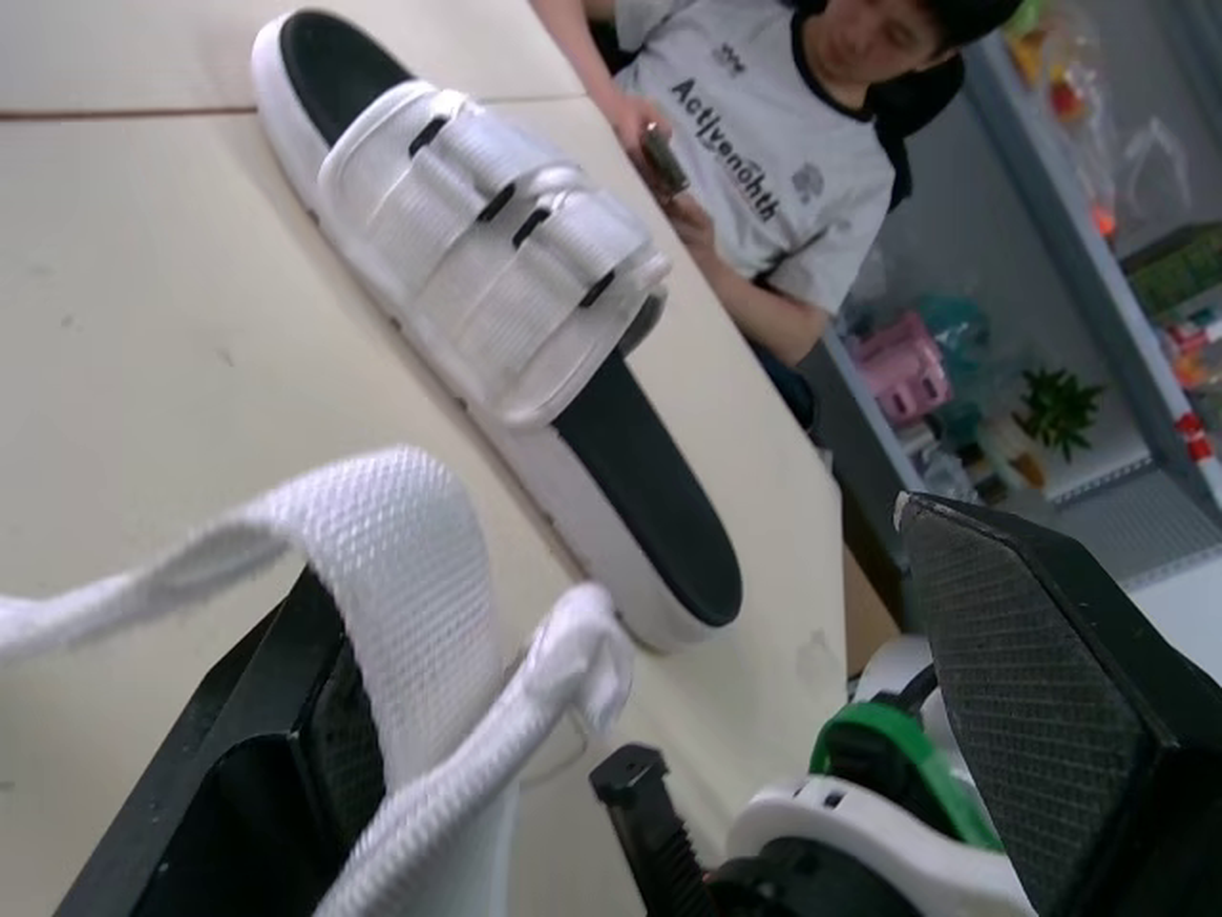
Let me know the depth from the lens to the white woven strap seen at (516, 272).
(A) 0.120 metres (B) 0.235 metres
B

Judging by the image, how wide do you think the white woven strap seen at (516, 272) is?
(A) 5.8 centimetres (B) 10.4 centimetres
B

